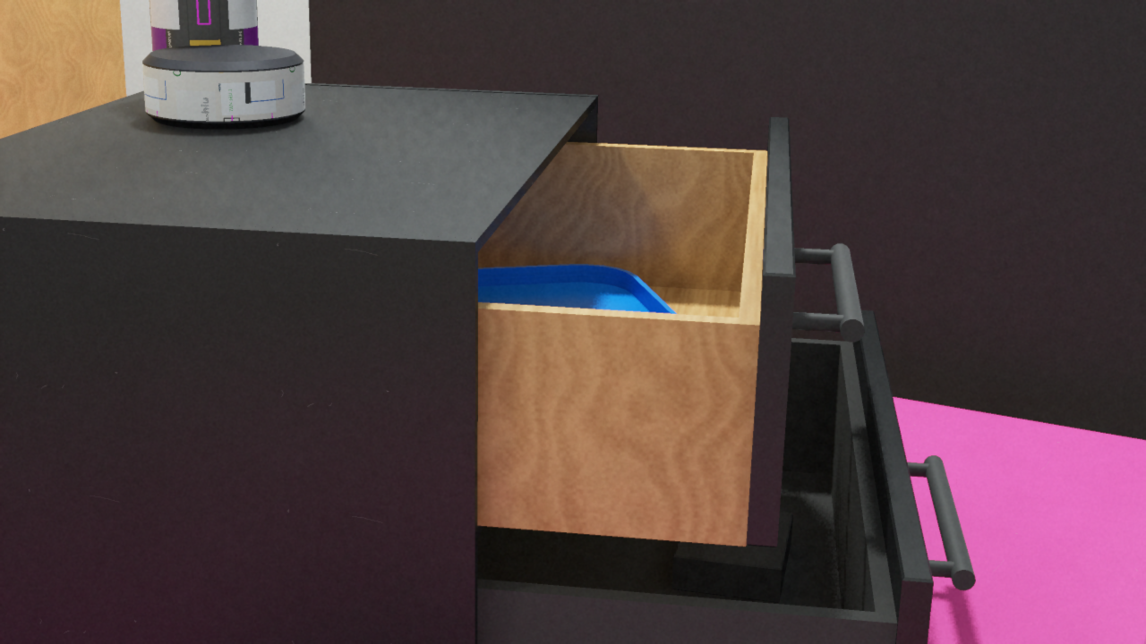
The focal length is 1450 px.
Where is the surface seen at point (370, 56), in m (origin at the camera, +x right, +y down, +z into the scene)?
(-0.186, -0.244, 1.329)

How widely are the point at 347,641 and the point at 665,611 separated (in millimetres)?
131

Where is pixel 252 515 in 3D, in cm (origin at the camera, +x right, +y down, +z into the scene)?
(-12.9, 7.8, 58.2)

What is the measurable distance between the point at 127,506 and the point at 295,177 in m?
0.160

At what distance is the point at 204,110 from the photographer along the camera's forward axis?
74.9 centimetres

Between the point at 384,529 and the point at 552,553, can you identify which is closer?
the point at 384,529

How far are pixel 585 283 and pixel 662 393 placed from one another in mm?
357

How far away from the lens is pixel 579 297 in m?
0.874

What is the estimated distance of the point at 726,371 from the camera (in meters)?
0.547

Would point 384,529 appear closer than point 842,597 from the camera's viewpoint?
Yes

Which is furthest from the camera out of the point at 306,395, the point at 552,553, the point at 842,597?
the point at 552,553

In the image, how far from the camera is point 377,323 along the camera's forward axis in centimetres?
55.0

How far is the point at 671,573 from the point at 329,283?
1.067ft

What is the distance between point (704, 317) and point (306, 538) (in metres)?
0.183

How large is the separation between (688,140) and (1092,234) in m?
0.330

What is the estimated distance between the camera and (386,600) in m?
0.585

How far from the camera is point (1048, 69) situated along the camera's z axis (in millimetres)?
1071

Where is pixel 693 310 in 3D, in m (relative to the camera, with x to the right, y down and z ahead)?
(0.072, -0.007, 0.863)

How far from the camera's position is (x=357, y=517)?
575 millimetres

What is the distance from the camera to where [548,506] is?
57.4 cm

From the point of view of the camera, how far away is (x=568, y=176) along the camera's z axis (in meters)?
0.899

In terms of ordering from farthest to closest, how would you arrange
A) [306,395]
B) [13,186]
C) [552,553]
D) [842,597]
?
[552,553]
[842,597]
[13,186]
[306,395]

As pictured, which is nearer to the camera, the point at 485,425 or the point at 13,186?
the point at 485,425
